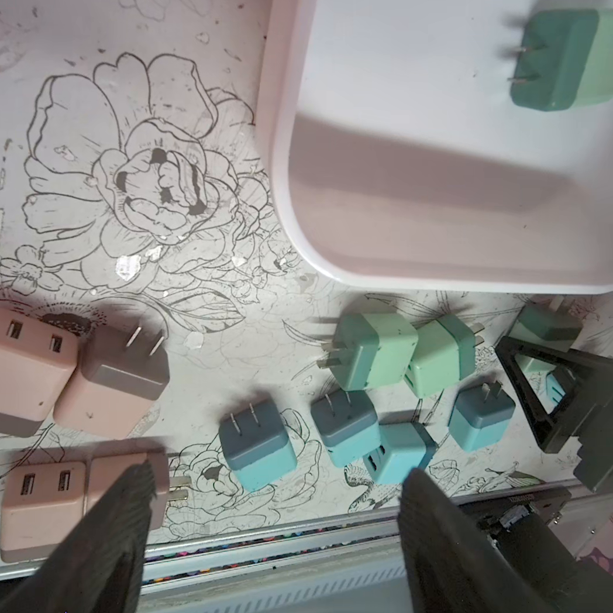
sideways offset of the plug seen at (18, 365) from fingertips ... left by 0.112 metres
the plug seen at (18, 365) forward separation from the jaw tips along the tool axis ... 0.072 metres
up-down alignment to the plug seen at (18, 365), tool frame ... down by 0.024 metres
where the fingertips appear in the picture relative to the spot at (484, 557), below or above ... above
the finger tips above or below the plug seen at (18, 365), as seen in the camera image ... below
